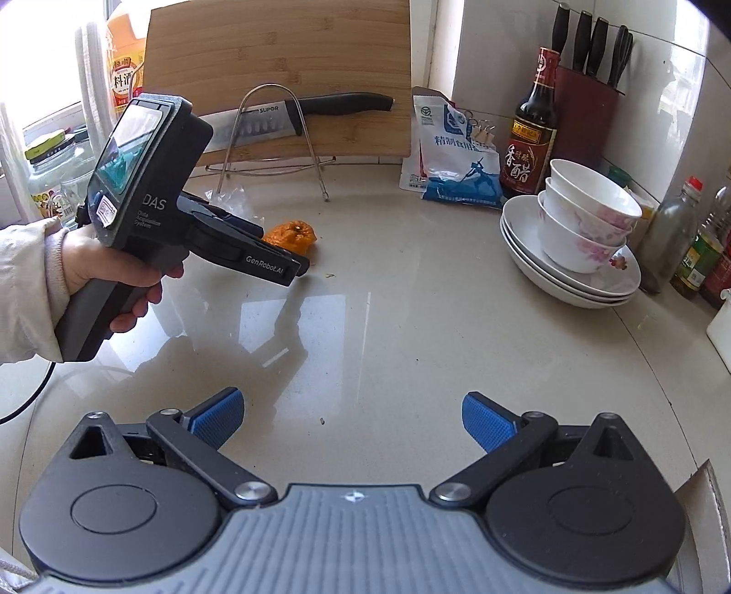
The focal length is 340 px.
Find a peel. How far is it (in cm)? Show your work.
Pixel: (292, 237)
Edge pixels: (272, 227), (314, 243)
Span in the image = sqrt((314 - 272)**2 + (243 - 227)**2) = 45 px
Physical span ~ 4.4 cm
Depth = focal length * physical span / span in the image = 340 * 4.4 / 45 = 33.2 cm
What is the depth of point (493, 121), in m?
0.466
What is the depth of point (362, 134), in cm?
38.5
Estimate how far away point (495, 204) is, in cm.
41.8
